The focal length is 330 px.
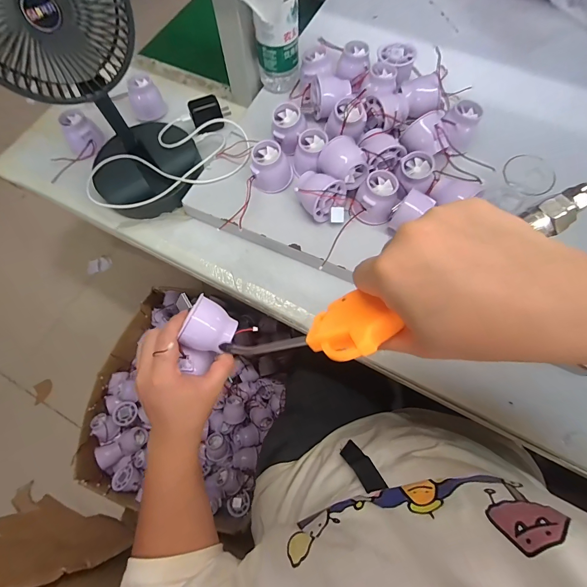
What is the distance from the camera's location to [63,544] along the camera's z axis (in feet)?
1.804

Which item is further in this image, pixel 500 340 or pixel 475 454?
pixel 475 454

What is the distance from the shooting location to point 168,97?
58.8cm

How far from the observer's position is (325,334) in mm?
223

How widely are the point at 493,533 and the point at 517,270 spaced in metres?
0.222

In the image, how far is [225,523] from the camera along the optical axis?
0.739m

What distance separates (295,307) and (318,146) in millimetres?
222

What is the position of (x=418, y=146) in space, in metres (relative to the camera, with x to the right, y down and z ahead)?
(0.171, -0.201, 0.452)

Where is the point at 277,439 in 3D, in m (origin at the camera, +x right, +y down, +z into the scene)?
(-0.029, 0.263, 0.595)

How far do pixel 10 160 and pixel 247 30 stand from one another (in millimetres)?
438

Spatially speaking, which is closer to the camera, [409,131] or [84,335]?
[409,131]

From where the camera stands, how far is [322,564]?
0.881 feet

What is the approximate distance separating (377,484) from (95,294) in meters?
1.241

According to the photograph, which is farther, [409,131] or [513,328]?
[409,131]

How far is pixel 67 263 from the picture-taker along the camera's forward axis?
1285 mm

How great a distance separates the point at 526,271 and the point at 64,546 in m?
0.764

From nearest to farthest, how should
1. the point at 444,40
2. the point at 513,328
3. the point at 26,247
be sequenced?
the point at 513,328, the point at 444,40, the point at 26,247

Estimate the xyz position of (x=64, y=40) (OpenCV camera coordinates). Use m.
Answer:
(-0.235, -0.260, 0.338)

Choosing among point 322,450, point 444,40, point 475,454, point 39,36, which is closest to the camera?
point 39,36

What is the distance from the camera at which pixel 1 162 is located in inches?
21.44

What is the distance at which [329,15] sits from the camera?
1.953ft

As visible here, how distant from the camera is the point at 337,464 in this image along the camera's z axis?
43.5 centimetres

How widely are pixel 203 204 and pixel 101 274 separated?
1.011 m
